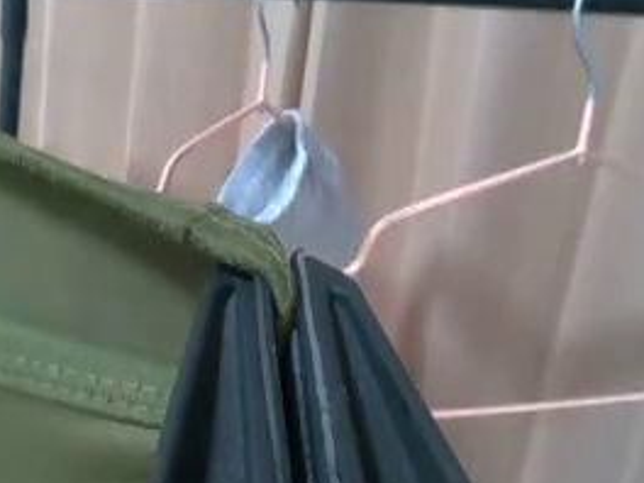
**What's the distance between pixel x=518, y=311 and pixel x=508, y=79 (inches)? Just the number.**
6.8

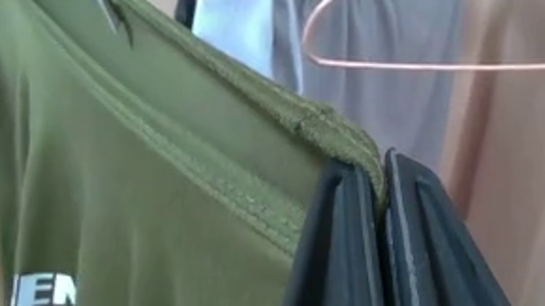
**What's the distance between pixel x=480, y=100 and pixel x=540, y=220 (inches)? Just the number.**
6.5

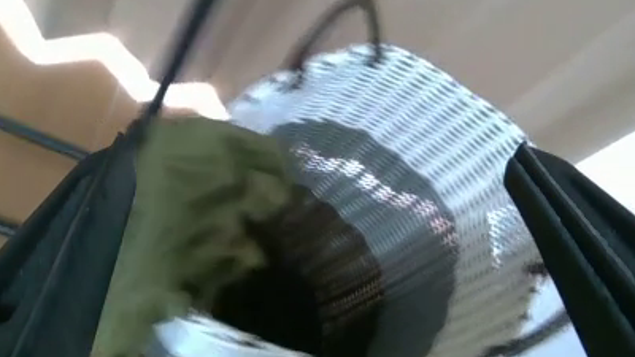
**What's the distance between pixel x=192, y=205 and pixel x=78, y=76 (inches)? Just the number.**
23.3

